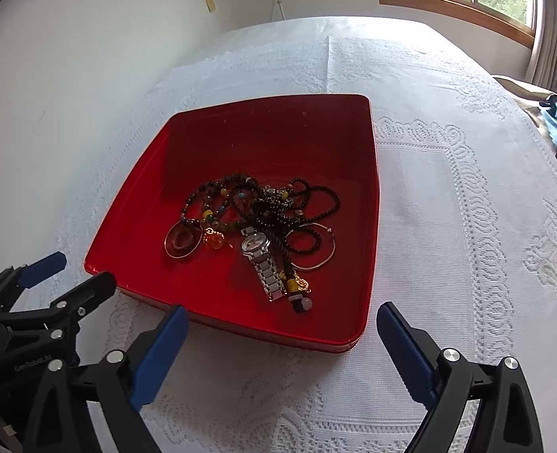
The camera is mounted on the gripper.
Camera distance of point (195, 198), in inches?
11.0 inches

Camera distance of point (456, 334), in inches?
5.6 inches

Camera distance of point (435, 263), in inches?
6.9 inches

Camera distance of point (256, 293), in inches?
8.0 inches

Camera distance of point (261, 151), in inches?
11.6 inches

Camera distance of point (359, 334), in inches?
4.2 inches

